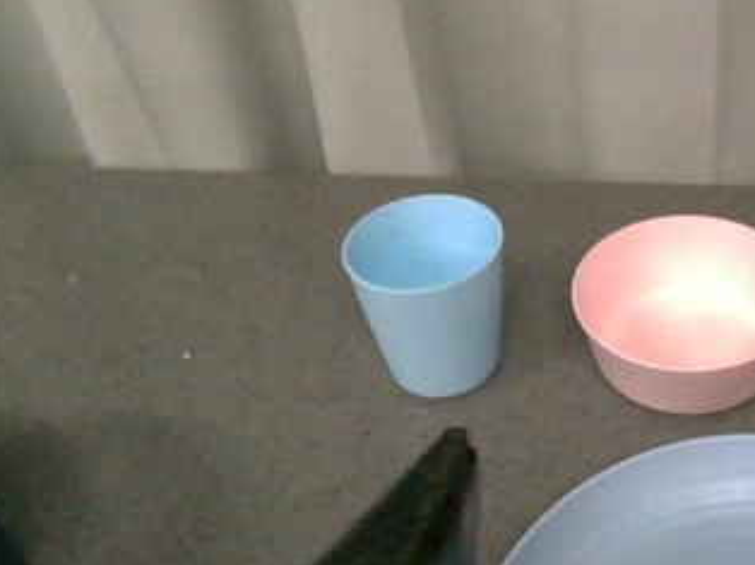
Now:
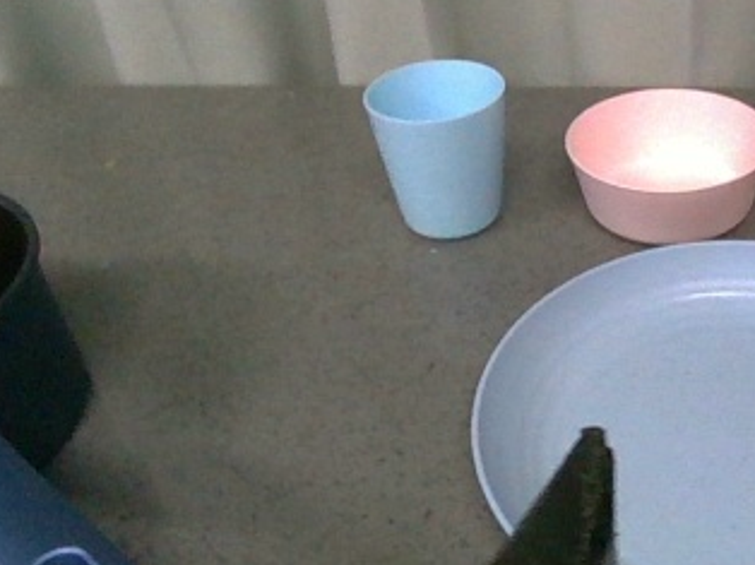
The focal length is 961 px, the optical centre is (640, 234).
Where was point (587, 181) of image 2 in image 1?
[596, 346]
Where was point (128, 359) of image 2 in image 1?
[74, 563]
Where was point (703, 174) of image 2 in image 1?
[725, 310]
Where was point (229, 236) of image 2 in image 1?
[197, 385]
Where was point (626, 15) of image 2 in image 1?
[642, 107]
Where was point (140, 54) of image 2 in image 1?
[111, 135]
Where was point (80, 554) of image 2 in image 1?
out of view
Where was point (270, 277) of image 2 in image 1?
[239, 446]
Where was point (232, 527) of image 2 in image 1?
out of view
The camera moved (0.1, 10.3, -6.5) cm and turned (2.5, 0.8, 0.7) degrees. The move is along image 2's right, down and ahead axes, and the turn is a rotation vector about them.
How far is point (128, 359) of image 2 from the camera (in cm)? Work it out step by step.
In image 1: (74, 563)
Lens distortion: small
Corrected for the turn = (74, 563) rotated by (-2.5, -0.8, -0.7) degrees = (51, 621)
Parallax in y = 621 - 359 = 262 px
Pixels from centre = 621 - 234 = 387 px
Depth = (focal length * move down - pixels from centre * move ahead) / parallax = (961 * 10.3 - 387 * (-6.5)) / 262 = (9898.3 - (-2515.5)) / 262 = 12413.8 / 262 = 47.4 cm
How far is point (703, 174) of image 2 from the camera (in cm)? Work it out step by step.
In image 1: (725, 310)
Lens distortion: small
Corrected for the turn = (725, 310) rotated by (-2.5, -0.8, -0.7) degrees = (713, 351)
Parallax in y = 351 - 174 = 177 px
Pixels from centre = 351 - 234 = 117 px
Depth = (focal length * move down - pixels from centre * move ahead) / parallax = (961 * 10.3 - 117 * (-6.5)) / 177 = (9898.3 - (-760.5)) / 177 = 10658.8 / 177 = 60.2 cm
